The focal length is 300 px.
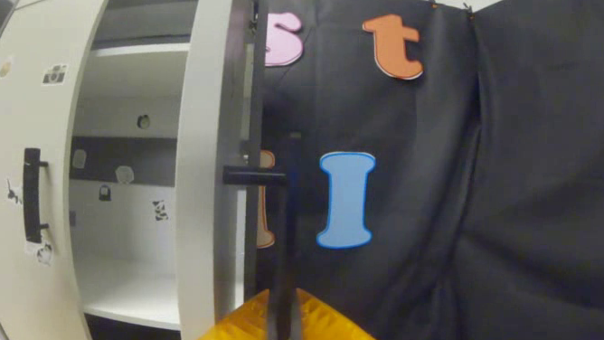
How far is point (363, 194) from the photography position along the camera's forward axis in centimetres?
86.1

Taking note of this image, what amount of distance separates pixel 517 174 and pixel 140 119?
99.6 centimetres

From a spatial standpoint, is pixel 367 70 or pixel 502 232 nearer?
pixel 502 232

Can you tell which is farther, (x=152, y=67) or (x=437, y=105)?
(x=437, y=105)

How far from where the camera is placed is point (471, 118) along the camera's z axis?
32.16 inches

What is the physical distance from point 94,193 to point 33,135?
0.311 m

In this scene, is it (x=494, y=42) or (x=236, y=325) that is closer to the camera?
(x=236, y=325)

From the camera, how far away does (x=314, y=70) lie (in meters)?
0.864

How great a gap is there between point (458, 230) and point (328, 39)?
82.7 centimetres

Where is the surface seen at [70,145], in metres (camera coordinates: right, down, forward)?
(-0.320, -0.041, 0.307)

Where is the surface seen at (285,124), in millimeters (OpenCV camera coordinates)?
(-49, -157, 865)

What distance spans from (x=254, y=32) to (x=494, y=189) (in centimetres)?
80.3

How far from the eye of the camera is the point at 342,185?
0.862 m

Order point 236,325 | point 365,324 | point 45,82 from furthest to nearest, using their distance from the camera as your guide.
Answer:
point 365,324 → point 45,82 → point 236,325

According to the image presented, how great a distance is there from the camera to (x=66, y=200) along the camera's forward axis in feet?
1.000

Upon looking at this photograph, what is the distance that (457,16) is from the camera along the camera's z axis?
0.819 m

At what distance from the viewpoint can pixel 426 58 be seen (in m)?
0.839

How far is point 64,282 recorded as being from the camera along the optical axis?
0.293 metres

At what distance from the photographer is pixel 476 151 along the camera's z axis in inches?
32.25

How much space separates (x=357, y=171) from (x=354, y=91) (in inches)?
10.88

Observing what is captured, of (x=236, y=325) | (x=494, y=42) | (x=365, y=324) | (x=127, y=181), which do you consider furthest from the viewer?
(x=365, y=324)

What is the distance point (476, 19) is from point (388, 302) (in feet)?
3.940

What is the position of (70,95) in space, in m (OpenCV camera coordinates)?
(-0.321, -0.122, 0.300)
